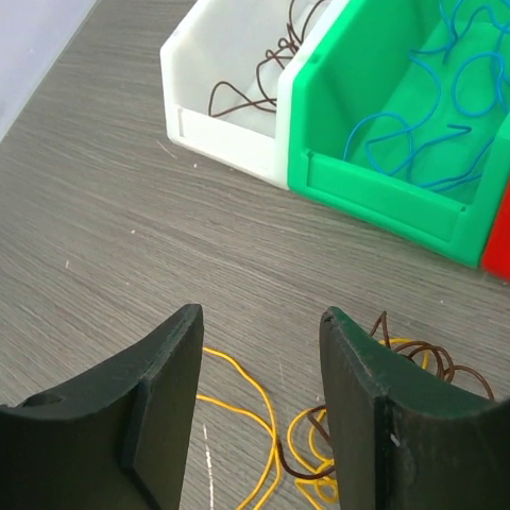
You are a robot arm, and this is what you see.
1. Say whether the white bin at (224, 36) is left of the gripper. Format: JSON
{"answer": true}
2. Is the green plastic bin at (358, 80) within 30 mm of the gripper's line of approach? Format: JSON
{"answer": false}
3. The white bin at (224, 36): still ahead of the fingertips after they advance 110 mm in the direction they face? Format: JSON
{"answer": true}
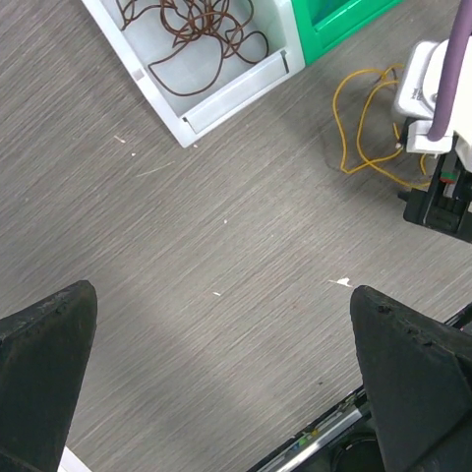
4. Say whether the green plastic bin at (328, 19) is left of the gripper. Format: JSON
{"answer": false}
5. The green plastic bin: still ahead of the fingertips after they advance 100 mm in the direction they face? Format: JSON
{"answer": true}
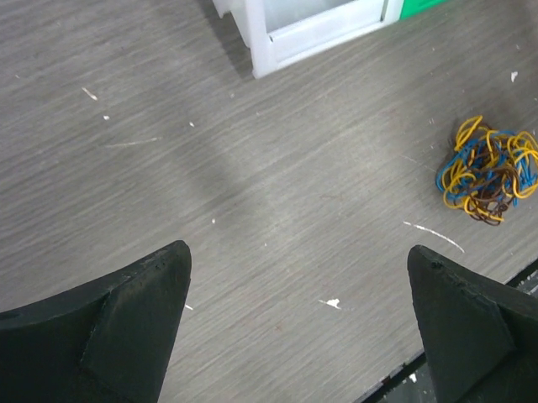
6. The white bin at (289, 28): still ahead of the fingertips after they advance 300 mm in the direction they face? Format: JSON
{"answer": false}
